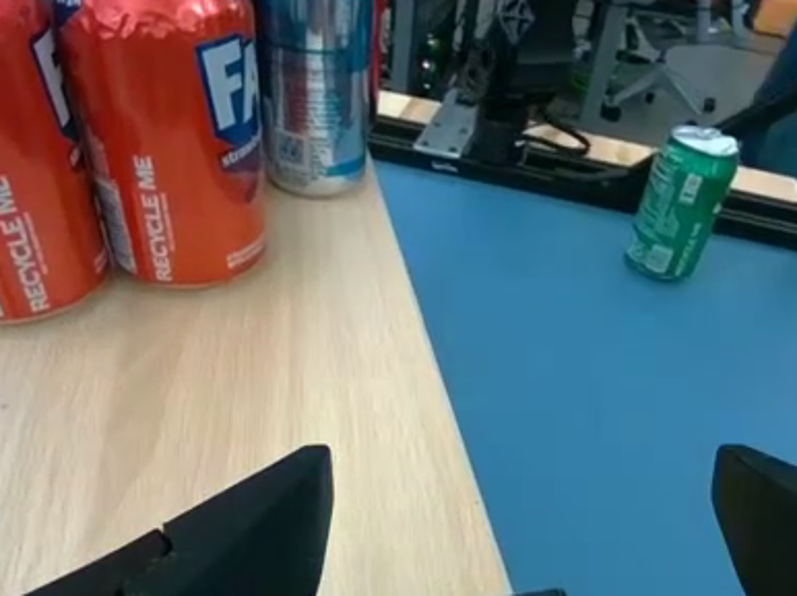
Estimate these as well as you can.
After rotating this photo by 180 degrees, is the red can at (155,40) to the right or left of the silver-and-blue can at (316,13)?

right

From the camera's viewpoint, on which side of the red can at (155,40) is the silver-and-blue can at (316,13) located: right or left?

right

